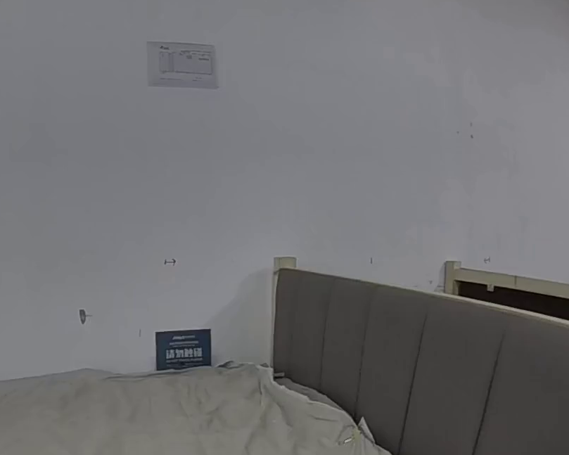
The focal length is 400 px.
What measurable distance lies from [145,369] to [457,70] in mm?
1864

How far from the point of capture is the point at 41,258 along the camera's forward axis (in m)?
1.000

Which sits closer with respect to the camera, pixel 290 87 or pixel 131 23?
pixel 131 23

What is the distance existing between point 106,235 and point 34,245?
0.220m

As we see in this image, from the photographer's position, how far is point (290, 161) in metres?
1.359

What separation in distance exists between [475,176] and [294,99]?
950 mm

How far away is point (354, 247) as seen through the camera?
4.778ft

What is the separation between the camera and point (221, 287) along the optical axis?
1234 mm

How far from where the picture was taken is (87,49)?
1.089 m

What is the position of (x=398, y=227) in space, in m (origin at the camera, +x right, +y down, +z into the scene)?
(0.444, -0.012, 1.554)

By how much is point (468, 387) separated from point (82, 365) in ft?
3.382

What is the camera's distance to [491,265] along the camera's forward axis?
1.816 metres

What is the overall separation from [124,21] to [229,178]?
0.623 meters

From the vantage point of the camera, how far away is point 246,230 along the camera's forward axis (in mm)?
1278

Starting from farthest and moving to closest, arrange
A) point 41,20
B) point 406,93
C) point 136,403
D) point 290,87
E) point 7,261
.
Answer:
point 406,93
point 290,87
point 41,20
point 7,261
point 136,403

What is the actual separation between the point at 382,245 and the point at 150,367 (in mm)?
947

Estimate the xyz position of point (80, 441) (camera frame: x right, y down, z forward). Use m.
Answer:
(-0.369, 0.402, 0.603)

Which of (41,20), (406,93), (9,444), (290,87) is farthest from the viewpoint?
(406,93)

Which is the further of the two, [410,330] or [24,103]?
[24,103]

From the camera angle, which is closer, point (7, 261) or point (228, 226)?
point (7, 261)

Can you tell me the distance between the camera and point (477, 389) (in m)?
0.497

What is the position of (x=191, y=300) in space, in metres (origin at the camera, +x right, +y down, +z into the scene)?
(-0.282, 0.223, 1.190)

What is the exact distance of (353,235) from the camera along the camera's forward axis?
145.7 cm
